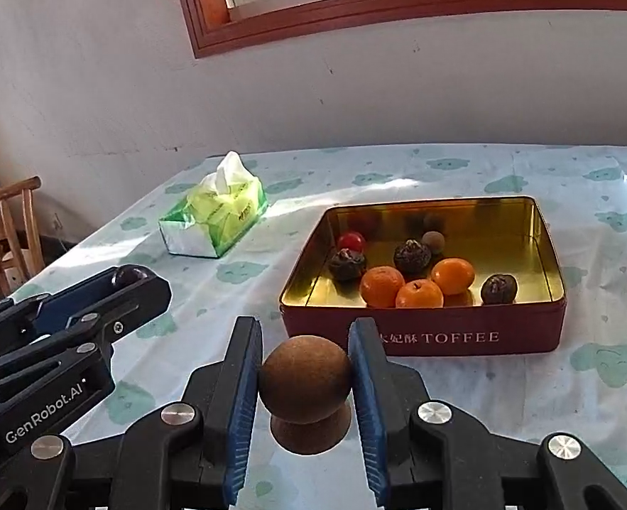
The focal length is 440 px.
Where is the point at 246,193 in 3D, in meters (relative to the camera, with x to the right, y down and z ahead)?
(-0.094, -0.085, 0.598)

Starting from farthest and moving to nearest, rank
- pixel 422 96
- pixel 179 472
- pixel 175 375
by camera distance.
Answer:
pixel 422 96
pixel 175 375
pixel 179 472

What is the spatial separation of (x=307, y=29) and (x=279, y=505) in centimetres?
86.1

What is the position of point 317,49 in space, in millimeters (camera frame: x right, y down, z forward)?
(9, -435, 855)

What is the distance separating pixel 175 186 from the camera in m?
0.830

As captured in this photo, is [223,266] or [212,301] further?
[223,266]

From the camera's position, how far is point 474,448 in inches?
2.63

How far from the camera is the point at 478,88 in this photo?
0.742 meters

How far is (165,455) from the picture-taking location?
2.68 inches

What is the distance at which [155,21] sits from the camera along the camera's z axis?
100.2cm

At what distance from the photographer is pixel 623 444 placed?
21.8 centimetres

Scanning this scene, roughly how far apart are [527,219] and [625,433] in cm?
26.3

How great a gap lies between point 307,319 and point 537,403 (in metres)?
0.193

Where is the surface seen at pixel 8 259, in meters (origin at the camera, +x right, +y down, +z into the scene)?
(-0.988, 0.035, 1.173)

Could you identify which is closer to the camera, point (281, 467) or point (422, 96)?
point (281, 467)

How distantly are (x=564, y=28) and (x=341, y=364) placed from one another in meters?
0.775

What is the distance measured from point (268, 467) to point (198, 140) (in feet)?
3.418

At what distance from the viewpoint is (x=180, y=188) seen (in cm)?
81.5

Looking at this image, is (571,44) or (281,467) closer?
(281,467)

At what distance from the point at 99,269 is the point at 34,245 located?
2.472 feet

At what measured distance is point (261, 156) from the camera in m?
0.866

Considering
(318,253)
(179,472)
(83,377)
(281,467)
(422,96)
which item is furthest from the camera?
(422,96)

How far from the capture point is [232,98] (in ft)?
3.378
